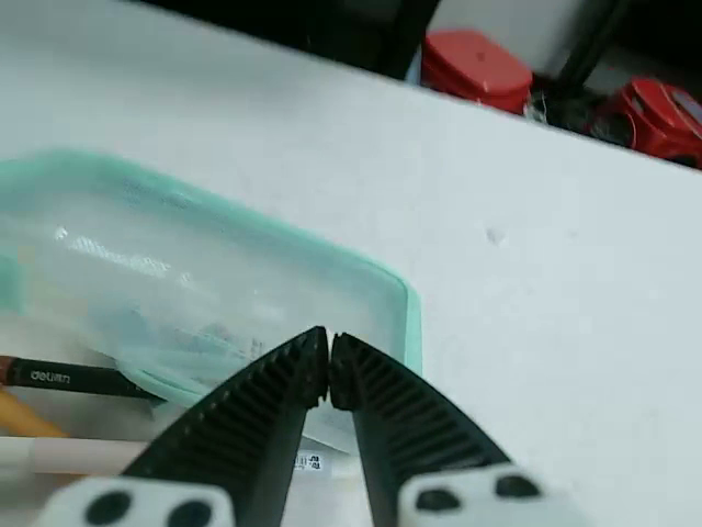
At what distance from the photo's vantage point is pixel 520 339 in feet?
0.950

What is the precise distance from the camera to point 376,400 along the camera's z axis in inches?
4.09

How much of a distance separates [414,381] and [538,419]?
0.179 m

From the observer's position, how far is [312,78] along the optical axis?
0.397 meters

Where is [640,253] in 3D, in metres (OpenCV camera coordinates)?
(0.208, -0.008, 0.373)

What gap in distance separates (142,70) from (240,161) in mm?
106

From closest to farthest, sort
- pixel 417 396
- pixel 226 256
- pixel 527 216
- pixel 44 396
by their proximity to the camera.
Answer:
pixel 417 396 < pixel 44 396 < pixel 226 256 < pixel 527 216

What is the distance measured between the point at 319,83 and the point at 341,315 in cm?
21.6

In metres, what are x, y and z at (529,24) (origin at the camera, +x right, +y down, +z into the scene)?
(0.447, -0.640, 1.330)

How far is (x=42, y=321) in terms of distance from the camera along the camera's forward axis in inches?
8.67

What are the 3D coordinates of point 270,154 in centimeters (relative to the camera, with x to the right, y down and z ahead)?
(-6.1, -7.3, 33.0)

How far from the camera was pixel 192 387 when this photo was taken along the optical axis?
21.1cm

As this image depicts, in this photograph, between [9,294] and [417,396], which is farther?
[9,294]

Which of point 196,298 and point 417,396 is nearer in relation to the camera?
point 417,396

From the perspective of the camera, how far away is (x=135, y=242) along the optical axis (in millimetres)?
259

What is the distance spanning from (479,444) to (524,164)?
35.6 centimetres

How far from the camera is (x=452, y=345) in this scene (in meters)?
0.274

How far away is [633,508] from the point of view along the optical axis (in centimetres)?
24.3

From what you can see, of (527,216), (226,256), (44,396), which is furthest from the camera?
(527,216)

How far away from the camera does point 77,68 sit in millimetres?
330

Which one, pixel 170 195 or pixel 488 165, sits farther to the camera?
pixel 488 165

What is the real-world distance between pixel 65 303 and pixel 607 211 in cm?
37.6

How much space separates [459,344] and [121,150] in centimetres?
22.8
